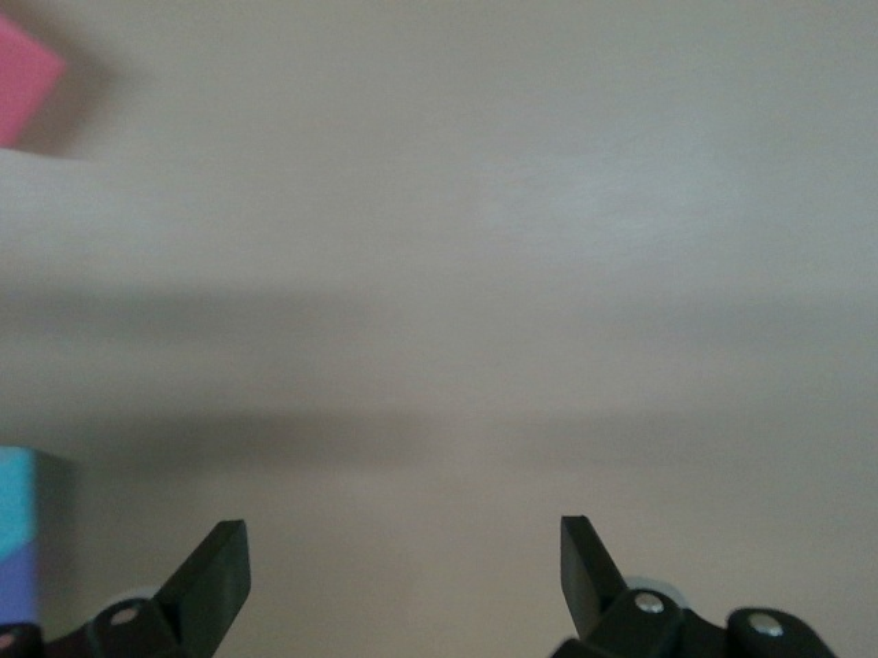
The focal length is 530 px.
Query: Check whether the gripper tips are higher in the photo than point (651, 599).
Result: yes
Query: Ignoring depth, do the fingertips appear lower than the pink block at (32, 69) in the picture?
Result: yes
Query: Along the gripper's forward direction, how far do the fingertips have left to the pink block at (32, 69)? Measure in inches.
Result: 5.0 inches
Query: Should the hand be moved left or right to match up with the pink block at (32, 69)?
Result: left
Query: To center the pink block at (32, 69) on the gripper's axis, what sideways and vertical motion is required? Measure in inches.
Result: left by 7.7 inches and up by 7.1 inches
